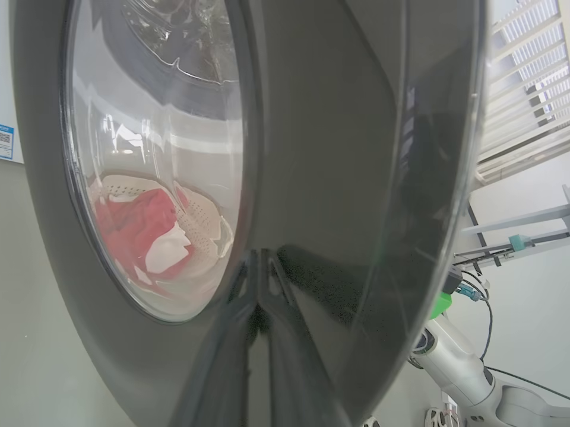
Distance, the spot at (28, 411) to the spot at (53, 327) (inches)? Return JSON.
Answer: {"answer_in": 5.5}
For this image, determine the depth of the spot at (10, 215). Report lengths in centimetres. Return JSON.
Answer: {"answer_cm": 50.5}
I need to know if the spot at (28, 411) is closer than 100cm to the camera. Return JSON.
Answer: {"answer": true}
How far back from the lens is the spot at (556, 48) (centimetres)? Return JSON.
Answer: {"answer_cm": 147.9}
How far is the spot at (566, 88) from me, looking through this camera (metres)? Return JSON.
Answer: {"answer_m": 1.728}
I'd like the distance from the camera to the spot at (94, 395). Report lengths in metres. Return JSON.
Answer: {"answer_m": 0.499}
